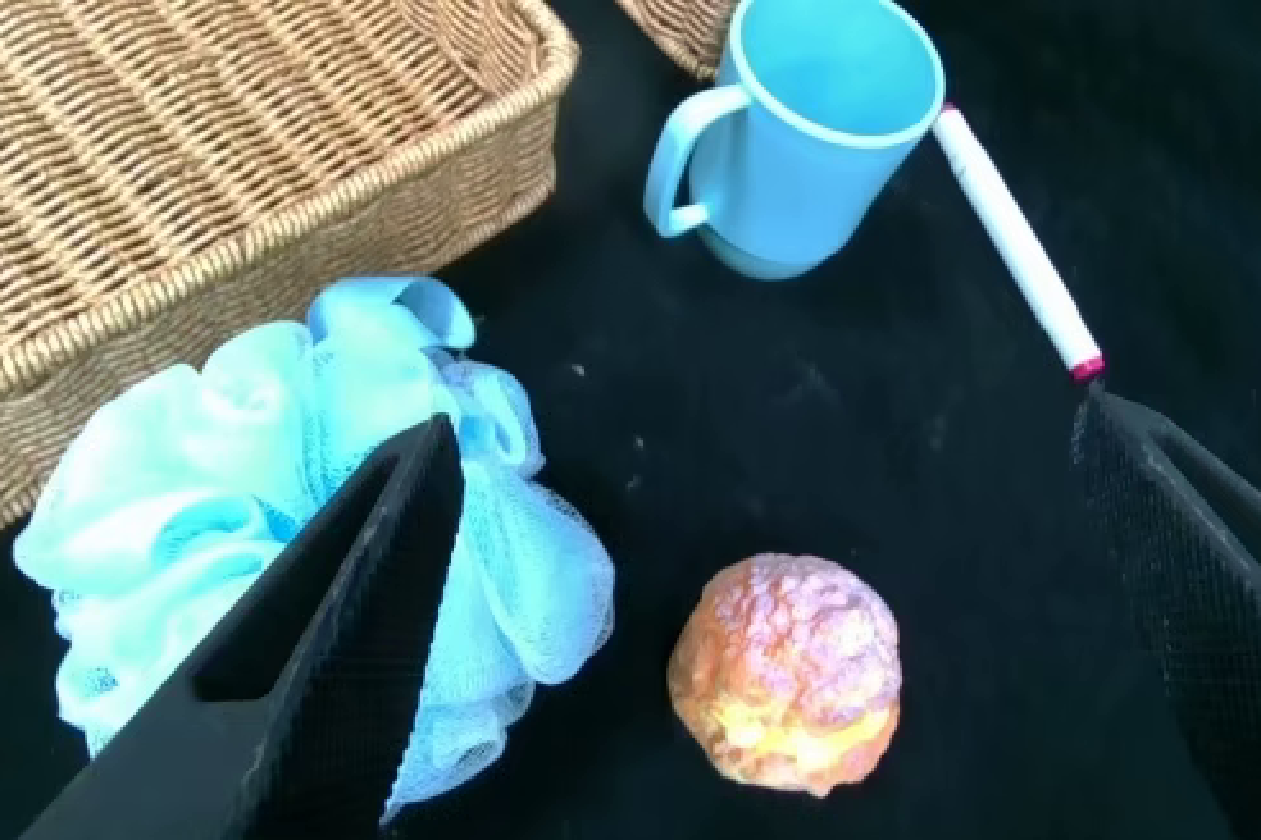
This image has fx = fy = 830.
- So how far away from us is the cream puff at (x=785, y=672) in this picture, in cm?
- The camera is 24 centimetres from the cream puff at (x=785, y=672).
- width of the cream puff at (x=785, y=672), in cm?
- My estimate is 7 centimetres.
